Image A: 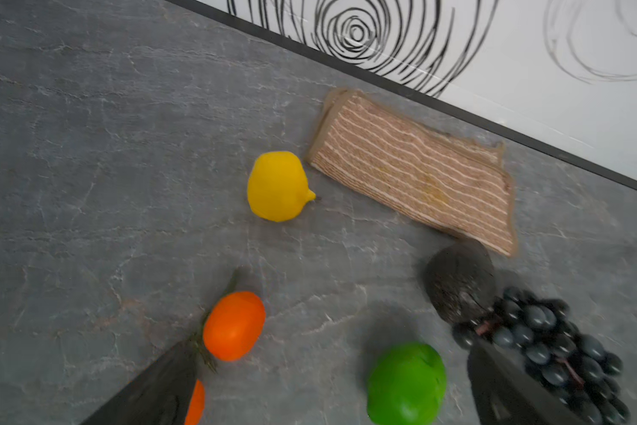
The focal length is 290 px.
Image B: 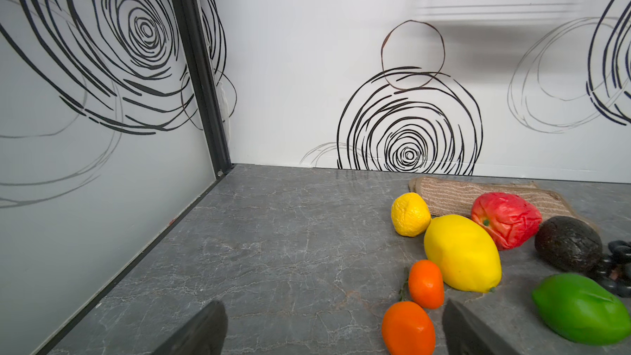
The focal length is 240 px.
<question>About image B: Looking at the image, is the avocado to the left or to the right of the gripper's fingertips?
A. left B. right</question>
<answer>B. right</answer>
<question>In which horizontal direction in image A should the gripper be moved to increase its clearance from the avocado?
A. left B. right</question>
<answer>A. left</answer>
